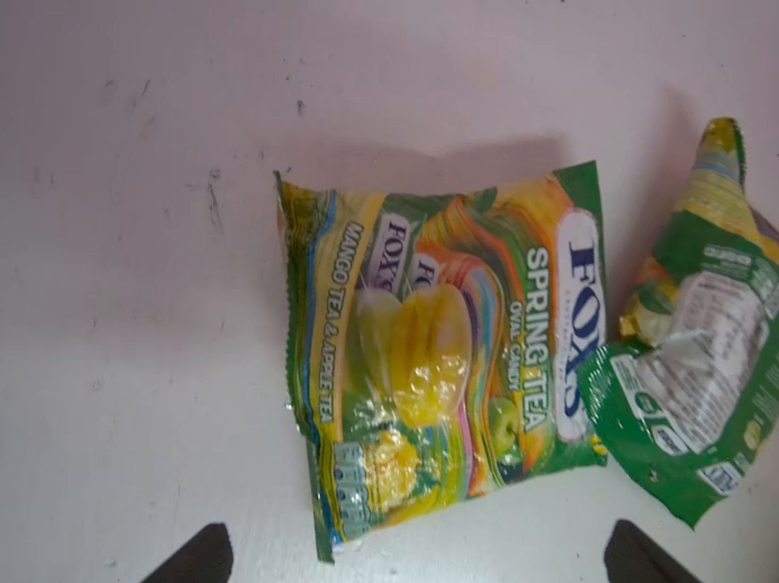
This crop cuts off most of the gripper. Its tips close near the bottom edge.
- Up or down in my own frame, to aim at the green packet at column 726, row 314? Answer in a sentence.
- To aim directly at the green packet at column 726, row 314, the end effector must shift, in its own camera frame, up.
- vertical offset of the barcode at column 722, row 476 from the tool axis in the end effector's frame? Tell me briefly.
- Go 5.5 cm down.
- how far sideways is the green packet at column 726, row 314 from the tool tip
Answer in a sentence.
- In the left-right direction, the green packet at column 726, row 314 is displaced from the claw by 13.3 cm to the right.
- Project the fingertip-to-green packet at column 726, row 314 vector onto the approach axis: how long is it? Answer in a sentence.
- The approach depth from the fingertips to the green packet at column 726, row 314 is about 8.2 cm.
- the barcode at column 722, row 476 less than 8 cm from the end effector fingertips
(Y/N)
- N
